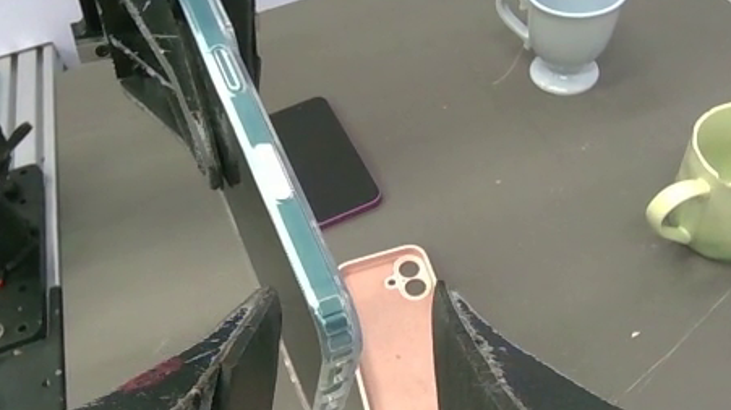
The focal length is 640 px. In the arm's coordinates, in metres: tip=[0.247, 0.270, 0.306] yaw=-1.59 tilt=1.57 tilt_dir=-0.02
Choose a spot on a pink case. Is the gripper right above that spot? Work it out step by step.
Pink case: pixel (396, 367)
Spot straight below the gripper: (360, 322)
Error right in the picture: about 0.000 m
Error up in the picture: about 0.126 m, after correcting for the viewing angle (in raw pixels, the point is below the landing spot)
Picture right, in the arm's axes = (cos(yaw), sin(yaw)) = (cos(-1.59), sin(-1.59)) = (-0.019, -1.000)
Picture up, in the arm's axes = (-sin(yaw), cos(yaw)) = (1.000, -0.019)
Move = error right * picture right + error up * picture up = 0.000 * (-0.019, -1.000) + 0.126 * (1.000, -0.019) = (0.126, -0.002) m
Target = tip + move = (0.247, 0.270) + (0.126, -0.002) = (0.373, 0.268) m
Distance to move = sqrt(0.126^2 + (-0.002)^2) = 0.126 m
Lined up (within 0.02 m)? 0.126 >= 0.02, so no
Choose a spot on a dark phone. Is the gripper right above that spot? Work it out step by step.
Dark phone: pixel (334, 179)
Spot straight below the gripper: (360, 322)
Error right in the picture: about -0.049 m
Error up in the picture: about 0.302 m
Picture right, in the arm's axes = (cos(yaw), sin(yaw)) = (cos(-1.59), sin(-1.59)) = (-0.019, -1.000)
Picture up, in the arm's axes = (-sin(yaw), cos(yaw)) = (1.000, -0.019)
Move = error right * picture right + error up * picture up = -0.049 * (-0.019, -1.000) + 0.302 * (1.000, -0.019) = (0.303, 0.043) m
Target = tip + move = (0.247, 0.270) + (0.303, 0.043) = (0.550, 0.313) m
Distance to move = sqrt(0.303^2 + 0.043^2) = 0.306 m
Lined up (within 0.02 m)? 0.306 >= 0.02, so no
